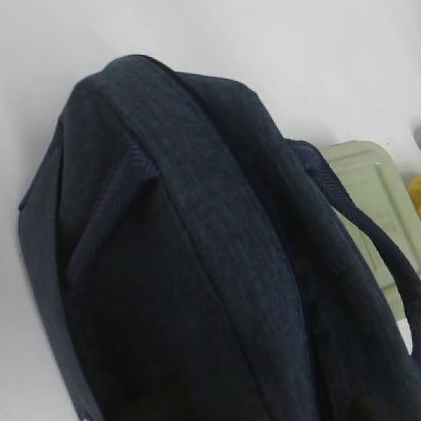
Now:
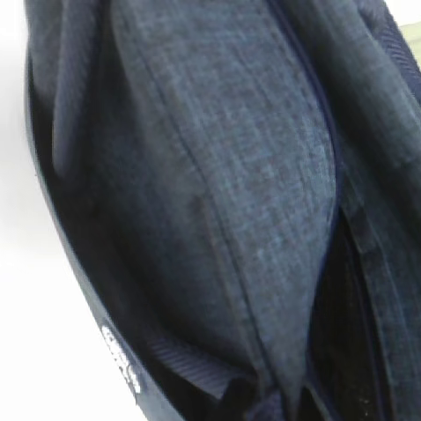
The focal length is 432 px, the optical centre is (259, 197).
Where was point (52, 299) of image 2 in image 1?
[12, 376]
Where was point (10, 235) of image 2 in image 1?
out of view
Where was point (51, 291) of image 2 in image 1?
[12, 367]
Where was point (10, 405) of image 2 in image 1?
out of view
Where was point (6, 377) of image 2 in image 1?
out of view
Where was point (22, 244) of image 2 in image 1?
out of view
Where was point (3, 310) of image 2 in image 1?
out of view
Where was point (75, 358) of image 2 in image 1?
out of view
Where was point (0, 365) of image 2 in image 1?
out of view
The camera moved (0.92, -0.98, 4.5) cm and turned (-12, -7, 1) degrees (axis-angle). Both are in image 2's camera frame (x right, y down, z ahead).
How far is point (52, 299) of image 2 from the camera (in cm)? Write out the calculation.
Match in image 1: (12, 376)
Lens distortion: small
With the camera's turn undone = (12, 376) rotated by (12, 7, -1) degrees = (92, 273)
Parallax in x = 92 − 52 = 40 px
Pixels from centre = 92 − 259 = -167 px
Depth = (focal length × move right − pixels from centre × move ahead) / parallax = (432 × 0.92 − (-167) × 4.5) / 40 = (397.44 − (-751.5)) / 40 = 1148.94 / 40 = 28.7 cm
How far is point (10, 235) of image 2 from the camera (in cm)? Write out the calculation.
Match in image 1: out of view, so can't triangulate
Estimated depth ≈ 28.4 cm
